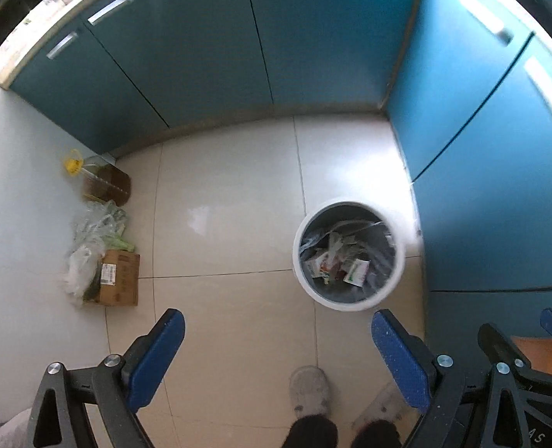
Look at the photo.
Question: What is the distance between the point at pixel (x=118, y=278) and the spot at (x=179, y=173), measured point to point?
Answer: That's roughly 45.2 cm.

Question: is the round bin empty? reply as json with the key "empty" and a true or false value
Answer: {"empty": false}

Question: From where the camera sits, does the point at pixel (x=118, y=278) lie nearer than the white round trash bin at pixel (x=400, y=266)?
Answer: no

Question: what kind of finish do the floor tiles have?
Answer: glossy and reflective

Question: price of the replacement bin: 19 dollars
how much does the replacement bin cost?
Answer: the replacement bin costs 19 dollars.

Question: So how far away from us is the oil bottle at pixel (x=107, y=181) in this picture?
Answer: Approximately 73.9 cm.

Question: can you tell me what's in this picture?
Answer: a view down onto a shiny beige tiled kitchen floor with blue cabinets, a round bin with some trash in it, a bottle, a box and plastic bags by the wall, and two dark gripper arms with blue pads at the bottom.

